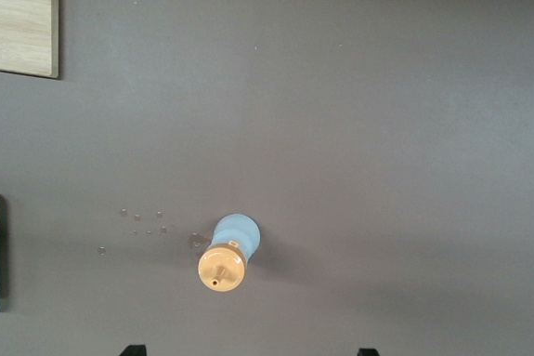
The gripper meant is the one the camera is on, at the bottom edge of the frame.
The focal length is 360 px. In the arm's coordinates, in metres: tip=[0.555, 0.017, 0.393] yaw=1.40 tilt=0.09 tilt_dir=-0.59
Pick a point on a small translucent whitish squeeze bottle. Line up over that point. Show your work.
Small translucent whitish squeeze bottle: at (236, 237)
Spot straight below the gripper: (279, 212)
Error right in the picture ≈ -0.051 m
Error up in the picture ≈ -0.015 m
Picture right, in the arm's axes = (cos(yaw), sin(yaw)) = (cos(1.40), sin(1.40)) = (0.170, 0.985)
Picture up, in the arm's axes = (-sin(yaw), cos(yaw)) = (-0.985, 0.170)
Move = error right × picture right + error up × picture up = -0.051 × (0.170, 0.985) + (-0.015) × (-0.985, 0.170) = (0.006, -0.053) m
Goal = tip + move = (0.555, 0.017) + (0.006, -0.053) = (0.561, -0.036) m
Distance to move = √(0.006² + (-0.053)²) = 0.053 m
Lined up to begin with (within 0.02 m)? 0.053 ≥ 0.02, so no
